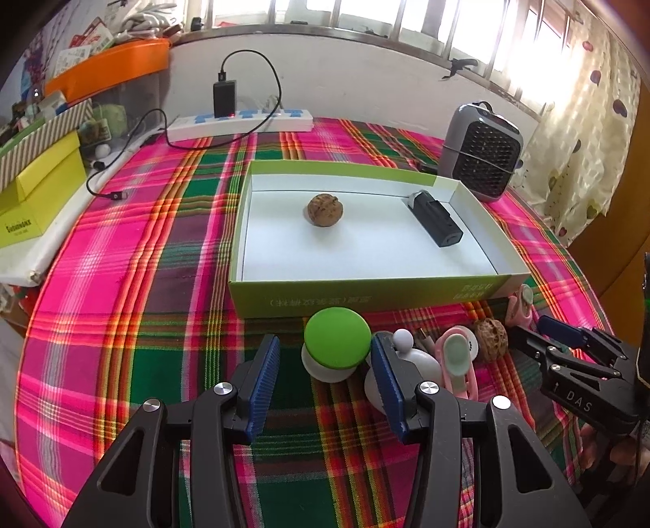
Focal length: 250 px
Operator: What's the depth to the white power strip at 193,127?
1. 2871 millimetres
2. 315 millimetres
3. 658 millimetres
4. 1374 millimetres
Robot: 2.
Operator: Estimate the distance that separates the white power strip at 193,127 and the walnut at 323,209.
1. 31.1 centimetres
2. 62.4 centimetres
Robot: 1.
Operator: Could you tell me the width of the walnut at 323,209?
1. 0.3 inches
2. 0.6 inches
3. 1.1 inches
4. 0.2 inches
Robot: 3.
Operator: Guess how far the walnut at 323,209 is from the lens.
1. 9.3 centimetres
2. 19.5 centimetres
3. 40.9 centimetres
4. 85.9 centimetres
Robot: 2.
